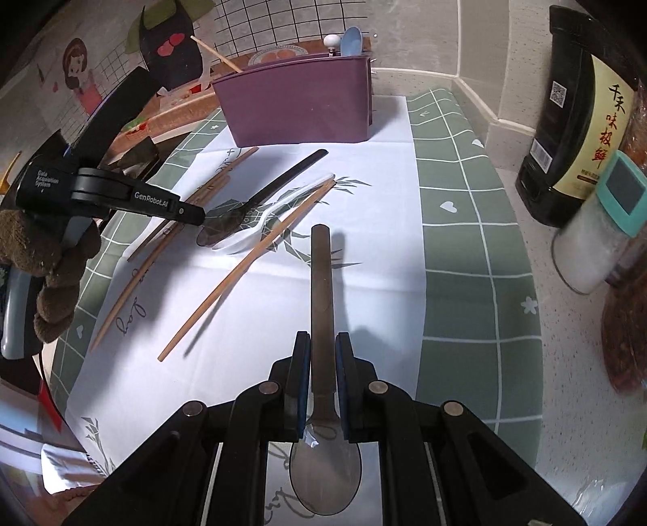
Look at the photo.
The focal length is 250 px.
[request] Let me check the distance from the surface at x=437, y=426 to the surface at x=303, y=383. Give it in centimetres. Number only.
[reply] 4.8
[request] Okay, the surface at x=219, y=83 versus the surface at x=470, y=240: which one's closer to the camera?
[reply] surface at x=470, y=240
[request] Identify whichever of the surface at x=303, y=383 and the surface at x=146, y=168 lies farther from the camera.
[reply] surface at x=146, y=168
